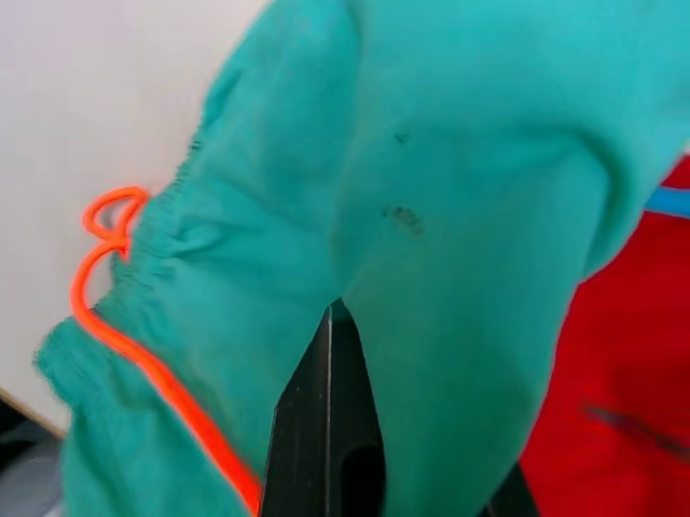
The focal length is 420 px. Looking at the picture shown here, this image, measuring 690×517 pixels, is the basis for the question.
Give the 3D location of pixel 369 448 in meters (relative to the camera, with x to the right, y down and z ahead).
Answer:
(0.004, 0.028, 0.060)

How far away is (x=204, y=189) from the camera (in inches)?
5.44

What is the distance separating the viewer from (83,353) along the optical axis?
151mm

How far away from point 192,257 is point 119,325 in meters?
0.038

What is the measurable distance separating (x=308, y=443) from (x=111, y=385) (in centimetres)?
11.2

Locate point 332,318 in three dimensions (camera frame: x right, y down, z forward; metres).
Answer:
(-0.002, 0.011, 0.075)

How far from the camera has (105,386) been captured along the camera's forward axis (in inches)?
5.67

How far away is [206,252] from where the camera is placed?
0.451 feet

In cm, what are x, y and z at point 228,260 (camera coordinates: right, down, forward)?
(-3.7, 0.2, 13.4)

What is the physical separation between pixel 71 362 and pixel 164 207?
0.219 feet

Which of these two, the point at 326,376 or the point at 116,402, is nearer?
the point at 326,376

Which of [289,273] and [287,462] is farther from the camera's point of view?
[289,273]

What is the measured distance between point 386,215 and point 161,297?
0.311ft

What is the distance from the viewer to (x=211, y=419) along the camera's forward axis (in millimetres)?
123

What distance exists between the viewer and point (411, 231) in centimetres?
7.5

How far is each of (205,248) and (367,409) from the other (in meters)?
0.091

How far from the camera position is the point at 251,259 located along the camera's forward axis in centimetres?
13.1

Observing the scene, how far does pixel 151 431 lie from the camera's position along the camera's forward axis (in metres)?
0.131

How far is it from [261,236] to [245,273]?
0.012m

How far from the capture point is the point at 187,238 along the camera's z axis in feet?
0.459
